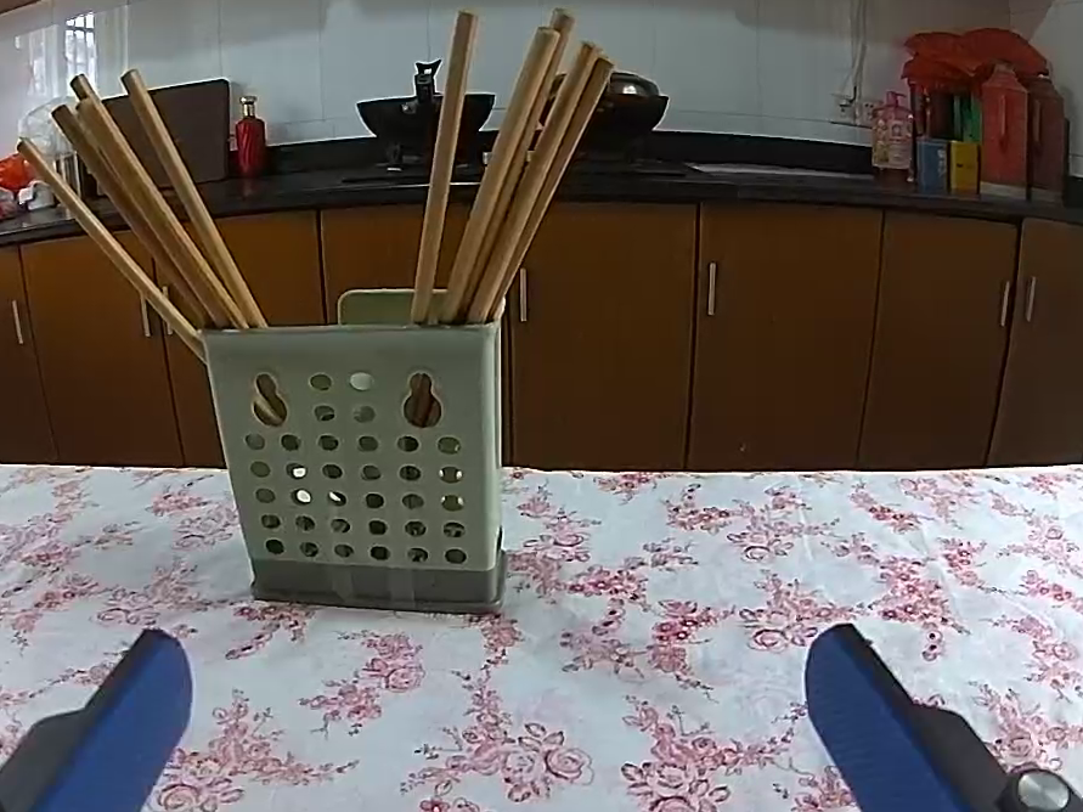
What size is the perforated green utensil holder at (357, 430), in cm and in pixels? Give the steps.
Actual span ≈ 15.3 cm
Edge pixels: (351, 292), (357, 605)
Span in the image = √((357 − 351)² + (605 − 292)²) = 313 px
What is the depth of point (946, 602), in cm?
33.4
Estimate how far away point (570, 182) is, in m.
1.37
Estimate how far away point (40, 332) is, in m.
1.49
